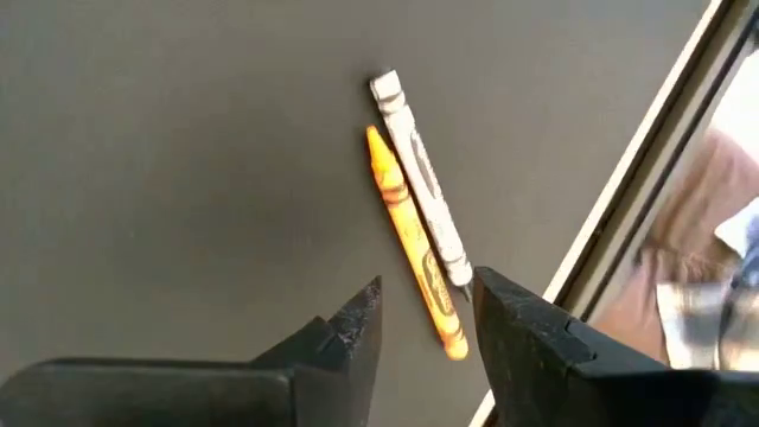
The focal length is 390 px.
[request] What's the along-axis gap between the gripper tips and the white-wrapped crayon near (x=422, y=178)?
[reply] Around 0.029 meters forward.
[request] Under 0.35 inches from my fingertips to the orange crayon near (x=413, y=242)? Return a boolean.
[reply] false
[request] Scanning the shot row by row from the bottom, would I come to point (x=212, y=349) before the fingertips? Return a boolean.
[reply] True.
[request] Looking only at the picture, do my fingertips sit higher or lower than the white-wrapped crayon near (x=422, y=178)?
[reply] In the picture, the fingertips appear lower than the white-wrapped crayon near (x=422, y=178).
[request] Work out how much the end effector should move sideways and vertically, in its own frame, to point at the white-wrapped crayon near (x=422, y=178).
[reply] Move 0.003 meters right and 0.024 meters up.
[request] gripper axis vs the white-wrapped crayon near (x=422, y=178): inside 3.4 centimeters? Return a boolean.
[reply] true
